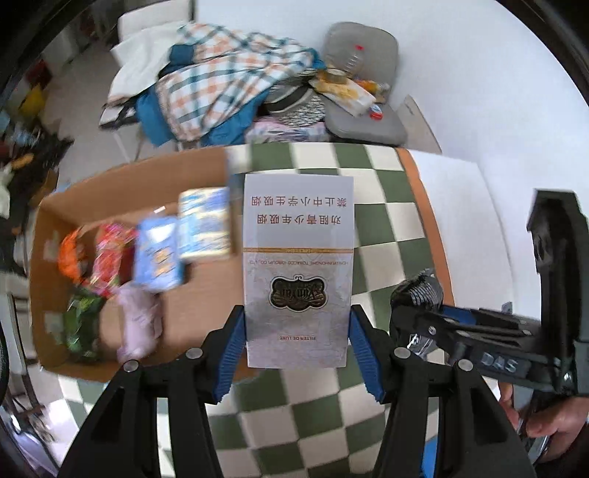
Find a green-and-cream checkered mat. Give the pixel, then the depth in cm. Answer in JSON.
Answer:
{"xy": [383, 228], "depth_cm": 39.2}

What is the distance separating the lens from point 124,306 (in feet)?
0.768

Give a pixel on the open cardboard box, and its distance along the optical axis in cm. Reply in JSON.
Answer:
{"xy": [206, 294], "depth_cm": 29.9}

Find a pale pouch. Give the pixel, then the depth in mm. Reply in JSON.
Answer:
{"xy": [138, 320], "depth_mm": 235}

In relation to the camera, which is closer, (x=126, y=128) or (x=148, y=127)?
(x=148, y=127)

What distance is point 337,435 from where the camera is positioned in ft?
0.952

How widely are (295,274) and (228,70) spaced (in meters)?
0.882

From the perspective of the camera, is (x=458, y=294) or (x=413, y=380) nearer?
(x=413, y=380)

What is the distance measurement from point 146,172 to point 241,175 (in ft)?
0.540

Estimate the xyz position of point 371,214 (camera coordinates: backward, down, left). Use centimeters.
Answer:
(-39.4, -6.6, -13.7)

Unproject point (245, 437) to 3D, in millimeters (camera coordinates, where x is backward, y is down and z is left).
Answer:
(-264, 301, 82)

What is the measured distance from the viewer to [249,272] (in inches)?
4.91

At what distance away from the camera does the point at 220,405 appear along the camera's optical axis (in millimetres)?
272

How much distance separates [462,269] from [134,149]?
1709 millimetres

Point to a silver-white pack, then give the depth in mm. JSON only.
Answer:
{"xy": [297, 257], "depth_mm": 122}

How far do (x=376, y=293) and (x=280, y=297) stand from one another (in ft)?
0.918

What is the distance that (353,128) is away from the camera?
83.9cm

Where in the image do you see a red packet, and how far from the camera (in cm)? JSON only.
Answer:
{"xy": [110, 254], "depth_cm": 25.2}

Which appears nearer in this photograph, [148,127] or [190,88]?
[190,88]

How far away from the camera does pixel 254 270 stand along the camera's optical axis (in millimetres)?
124

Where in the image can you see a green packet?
[81,320]

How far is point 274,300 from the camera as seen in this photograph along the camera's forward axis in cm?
12.5

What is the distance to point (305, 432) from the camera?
0.931 feet
